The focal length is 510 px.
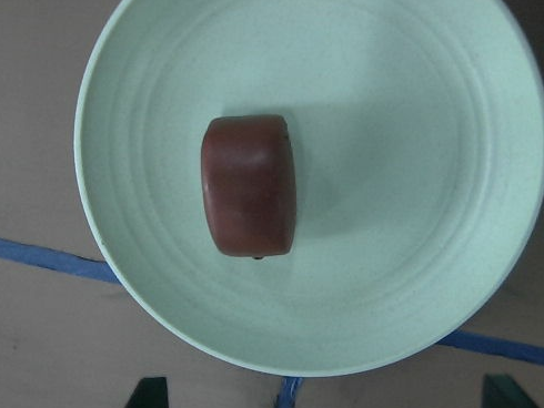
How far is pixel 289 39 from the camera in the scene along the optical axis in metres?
0.231

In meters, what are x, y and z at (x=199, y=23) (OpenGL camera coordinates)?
(-0.032, 0.080, -0.228)

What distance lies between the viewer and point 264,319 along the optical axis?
256 millimetres

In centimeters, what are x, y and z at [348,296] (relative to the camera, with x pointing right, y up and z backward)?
(3.8, -4.6, -25.5)

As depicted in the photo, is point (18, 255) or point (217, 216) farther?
point (18, 255)

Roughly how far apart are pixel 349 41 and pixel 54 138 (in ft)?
0.483

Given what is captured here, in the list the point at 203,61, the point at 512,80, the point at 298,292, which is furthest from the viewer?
the point at 298,292

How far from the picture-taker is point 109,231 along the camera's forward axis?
0.778ft

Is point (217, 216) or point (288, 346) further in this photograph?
point (288, 346)

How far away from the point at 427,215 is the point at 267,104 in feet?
0.307

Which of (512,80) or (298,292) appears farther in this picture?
(298,292)

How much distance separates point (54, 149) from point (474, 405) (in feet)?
0.831

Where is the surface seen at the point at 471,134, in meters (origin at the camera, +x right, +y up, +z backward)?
(0.090, 0.032, -0.231)

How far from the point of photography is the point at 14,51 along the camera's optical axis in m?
0.242

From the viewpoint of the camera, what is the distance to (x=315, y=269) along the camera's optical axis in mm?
256

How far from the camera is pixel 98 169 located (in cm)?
23.3

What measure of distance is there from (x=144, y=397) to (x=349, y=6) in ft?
0.585

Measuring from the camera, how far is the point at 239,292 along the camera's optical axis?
0.257 m

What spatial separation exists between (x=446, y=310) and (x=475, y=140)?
7.9 cm

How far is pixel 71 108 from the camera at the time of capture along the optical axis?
0.809 ft

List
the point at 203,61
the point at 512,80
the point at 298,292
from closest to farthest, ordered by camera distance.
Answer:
the point at 512,80, the point at 203,61, the point at 298,292

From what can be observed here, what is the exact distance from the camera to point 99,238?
23.3 cm

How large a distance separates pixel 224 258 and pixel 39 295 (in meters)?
0.101
